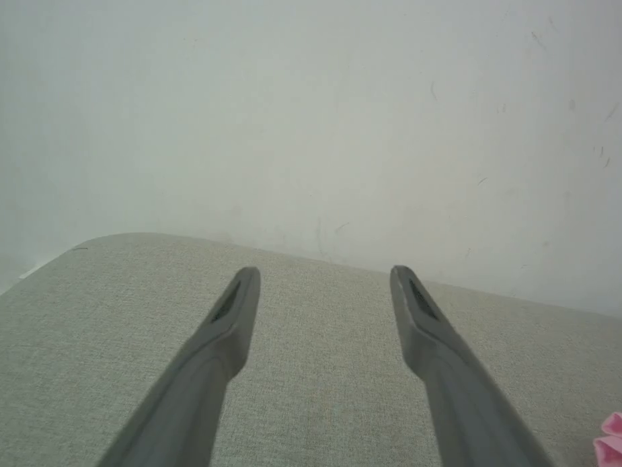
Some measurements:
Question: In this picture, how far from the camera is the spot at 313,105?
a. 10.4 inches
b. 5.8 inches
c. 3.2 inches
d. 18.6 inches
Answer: d.

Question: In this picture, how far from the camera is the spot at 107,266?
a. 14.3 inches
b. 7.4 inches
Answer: a.

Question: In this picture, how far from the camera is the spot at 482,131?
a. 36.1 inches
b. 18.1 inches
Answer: b.

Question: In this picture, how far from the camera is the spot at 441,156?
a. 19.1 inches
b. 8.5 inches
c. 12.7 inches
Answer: a.

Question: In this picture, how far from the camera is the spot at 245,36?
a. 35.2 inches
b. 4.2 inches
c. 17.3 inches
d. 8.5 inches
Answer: c.

